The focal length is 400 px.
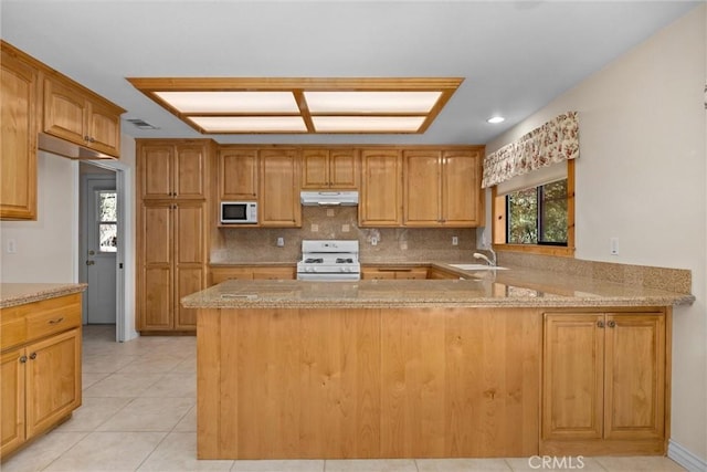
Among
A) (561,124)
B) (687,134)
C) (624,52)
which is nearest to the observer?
(687,134)

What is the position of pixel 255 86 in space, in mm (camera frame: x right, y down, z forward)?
(-688, -1049, 2822)

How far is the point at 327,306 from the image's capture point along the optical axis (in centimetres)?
195

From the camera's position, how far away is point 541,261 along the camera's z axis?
3508 mm

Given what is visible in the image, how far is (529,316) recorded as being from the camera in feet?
6.89

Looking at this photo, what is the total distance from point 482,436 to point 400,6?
2.22 m

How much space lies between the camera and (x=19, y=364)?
81.9 inches

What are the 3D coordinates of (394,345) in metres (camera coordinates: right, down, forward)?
(0.22, 0.57, 2.09)

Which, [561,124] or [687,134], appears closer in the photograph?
[687,134]

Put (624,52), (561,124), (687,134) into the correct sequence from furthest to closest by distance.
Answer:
(561,124), (624,52), (687,134)

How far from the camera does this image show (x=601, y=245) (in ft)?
8.87

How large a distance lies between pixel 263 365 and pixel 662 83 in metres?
2.62

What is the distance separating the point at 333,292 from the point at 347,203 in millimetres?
2914

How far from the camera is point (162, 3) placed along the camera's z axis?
193 cm

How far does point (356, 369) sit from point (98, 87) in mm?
2770

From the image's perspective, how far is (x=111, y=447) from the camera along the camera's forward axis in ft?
7.36

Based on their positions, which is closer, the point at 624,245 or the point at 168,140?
the point at 624,245

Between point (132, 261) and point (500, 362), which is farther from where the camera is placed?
point (132, 261)

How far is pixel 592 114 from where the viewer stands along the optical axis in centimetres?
277

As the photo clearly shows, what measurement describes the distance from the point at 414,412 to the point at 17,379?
2.06m

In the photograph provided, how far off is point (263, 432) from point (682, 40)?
2965mm

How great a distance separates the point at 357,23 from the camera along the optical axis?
2.10m

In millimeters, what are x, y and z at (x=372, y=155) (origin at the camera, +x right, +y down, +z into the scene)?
(238, -993, 4938)
